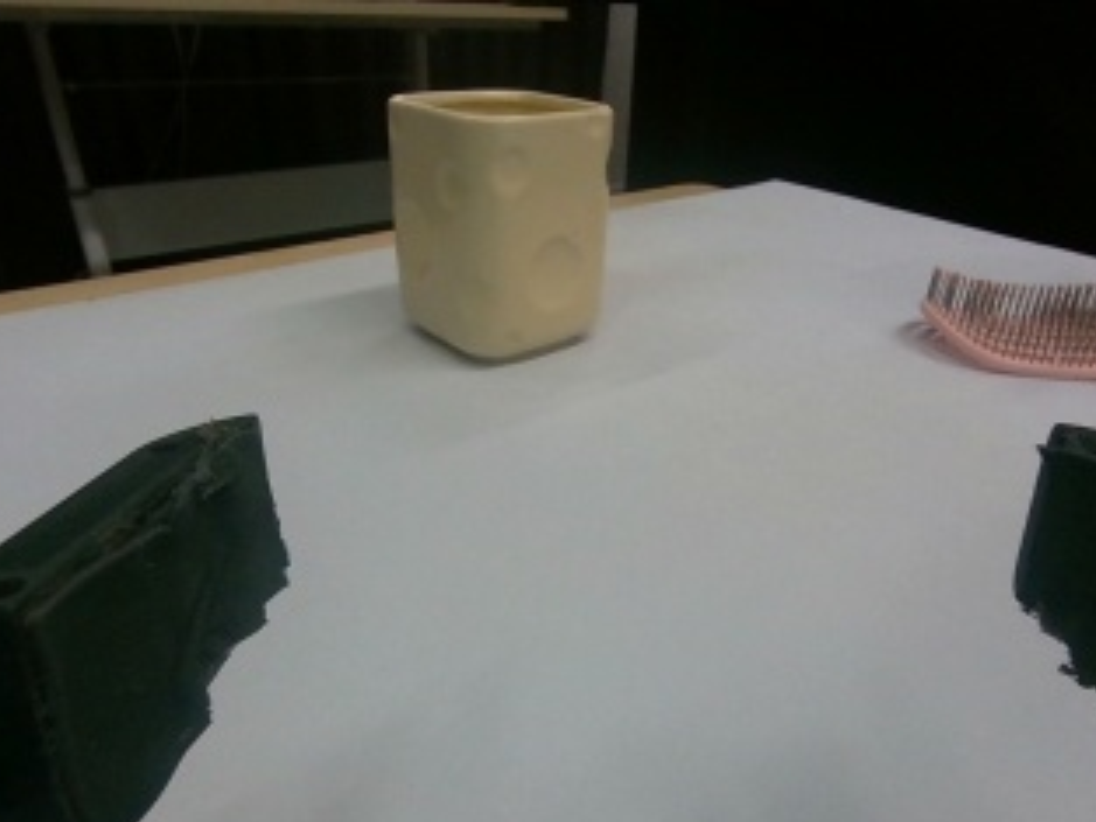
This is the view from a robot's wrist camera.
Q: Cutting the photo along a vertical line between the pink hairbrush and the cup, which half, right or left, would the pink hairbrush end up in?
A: right
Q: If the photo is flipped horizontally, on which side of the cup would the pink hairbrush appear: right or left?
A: left
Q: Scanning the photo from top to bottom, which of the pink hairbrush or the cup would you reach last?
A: the pink hairbrush
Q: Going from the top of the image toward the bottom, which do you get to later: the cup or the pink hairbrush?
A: the pink hairbrush
